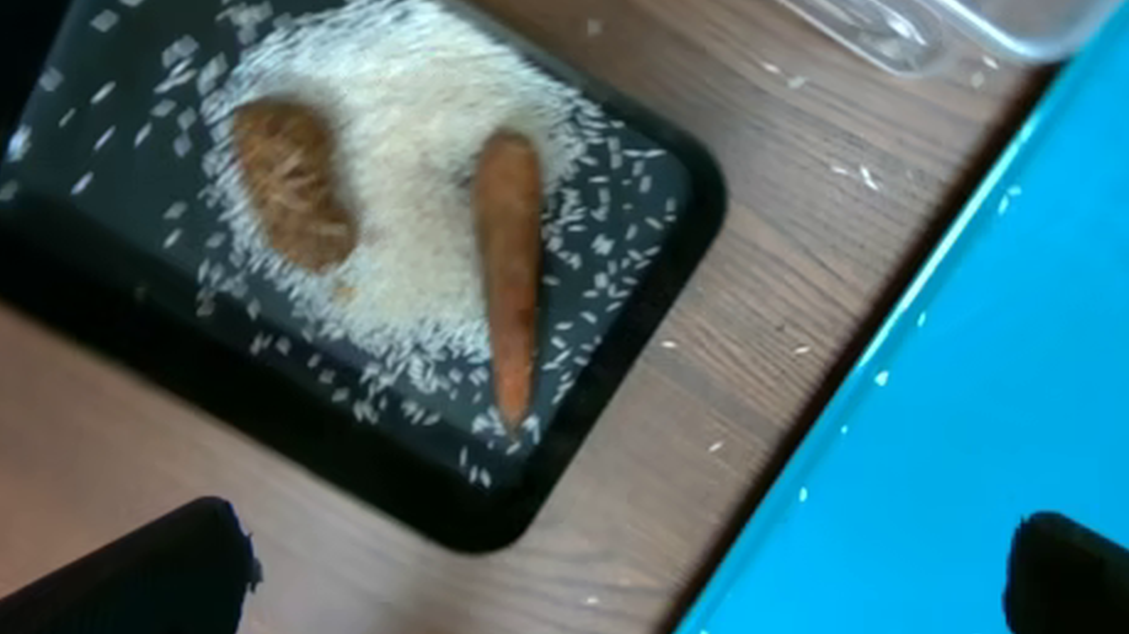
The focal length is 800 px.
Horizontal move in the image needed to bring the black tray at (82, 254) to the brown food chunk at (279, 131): right.
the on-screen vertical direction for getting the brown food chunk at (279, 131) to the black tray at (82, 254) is down
